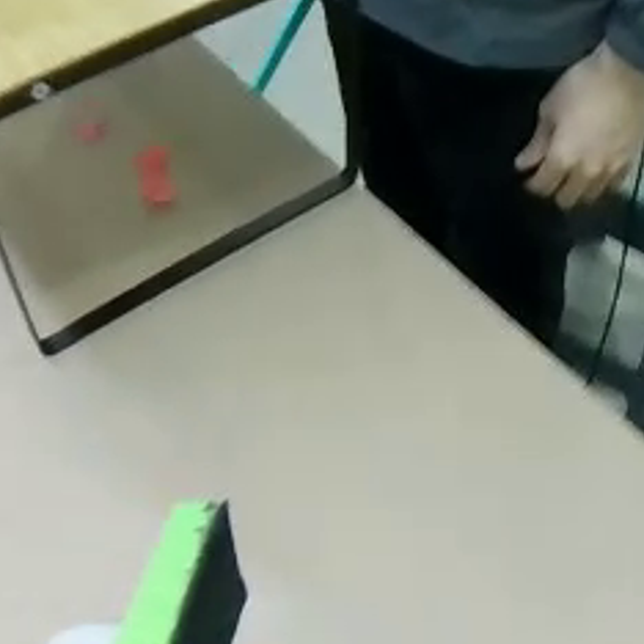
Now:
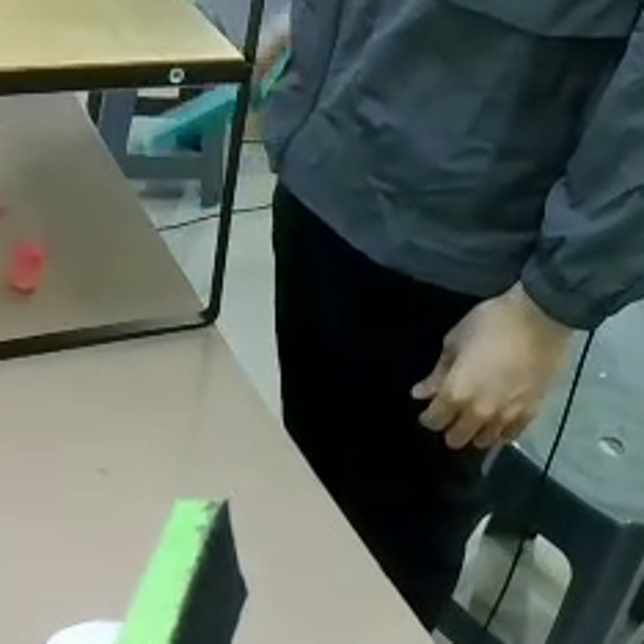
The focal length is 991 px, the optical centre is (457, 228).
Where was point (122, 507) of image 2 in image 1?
[354, 397]
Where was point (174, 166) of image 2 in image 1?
out of view
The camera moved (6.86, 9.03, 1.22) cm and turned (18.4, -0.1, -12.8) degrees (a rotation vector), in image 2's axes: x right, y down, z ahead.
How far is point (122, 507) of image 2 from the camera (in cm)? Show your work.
Match in image 1: (354, 397)
Lens distortion: too large to triangulate
Estimated depth ≈ 42.2 cm
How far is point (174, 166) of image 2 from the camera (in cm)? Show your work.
Match in image 1: out of view, so can't triangulate
Estimated depth ≈ 233.0 cm
